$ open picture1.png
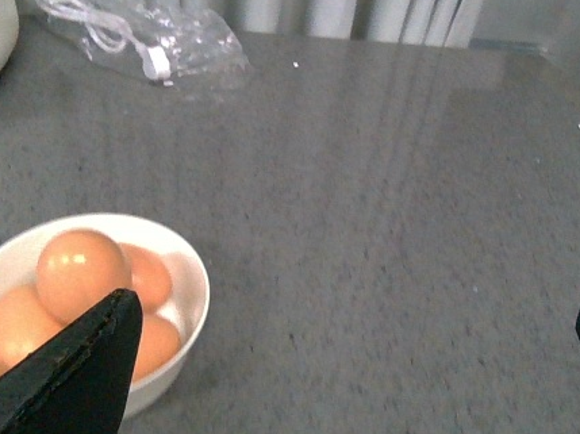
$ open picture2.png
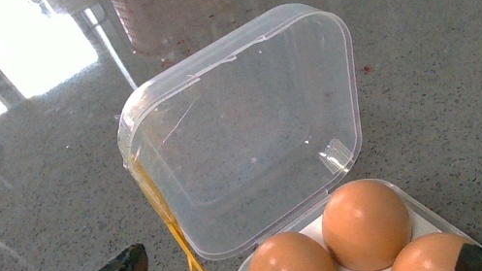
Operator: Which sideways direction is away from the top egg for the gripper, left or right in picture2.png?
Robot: left
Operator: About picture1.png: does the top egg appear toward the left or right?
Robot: left
